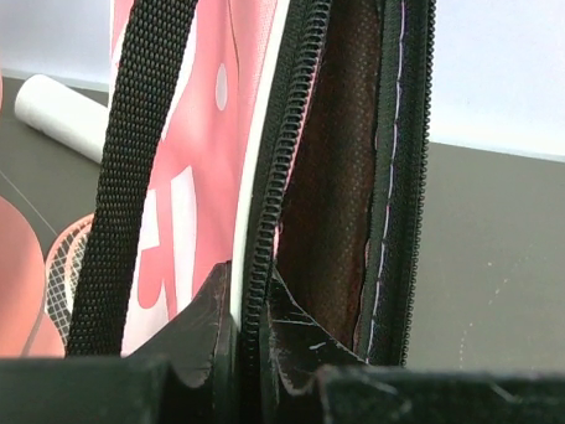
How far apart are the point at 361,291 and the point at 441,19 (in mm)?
645

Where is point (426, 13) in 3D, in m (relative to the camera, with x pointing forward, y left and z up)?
(0.108, -0.031, 0.043)

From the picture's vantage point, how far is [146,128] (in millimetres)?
129

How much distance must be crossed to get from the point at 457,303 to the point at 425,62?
579mm

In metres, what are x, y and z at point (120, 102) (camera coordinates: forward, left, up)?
(0.125, 0.043, 0.029)

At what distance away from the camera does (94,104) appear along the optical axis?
58.4cm

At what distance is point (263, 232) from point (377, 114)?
0.041 m

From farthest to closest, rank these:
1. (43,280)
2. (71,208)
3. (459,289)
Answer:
1. (459,289)
2. (71,208)
3. (43,280)

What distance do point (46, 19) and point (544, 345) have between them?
0.771 metres

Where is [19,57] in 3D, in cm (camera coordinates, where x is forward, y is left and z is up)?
(65.7, 37.5, 22.0)

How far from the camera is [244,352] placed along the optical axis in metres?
0.093

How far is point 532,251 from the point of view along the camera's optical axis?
73.0cm

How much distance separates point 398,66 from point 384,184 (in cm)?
2.7

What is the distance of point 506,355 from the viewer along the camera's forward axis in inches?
23.99

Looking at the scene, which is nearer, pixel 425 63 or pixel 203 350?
pixel 203 350

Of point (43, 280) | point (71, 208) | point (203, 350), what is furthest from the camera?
point (71, 208)

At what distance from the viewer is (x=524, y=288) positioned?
682 mm

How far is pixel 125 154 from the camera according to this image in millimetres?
128

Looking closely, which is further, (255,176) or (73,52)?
(73,52)

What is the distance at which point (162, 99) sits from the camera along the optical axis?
130 millimetres

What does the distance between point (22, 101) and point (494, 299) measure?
0.656m

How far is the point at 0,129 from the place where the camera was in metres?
0.592

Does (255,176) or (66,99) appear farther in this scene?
(66,99)
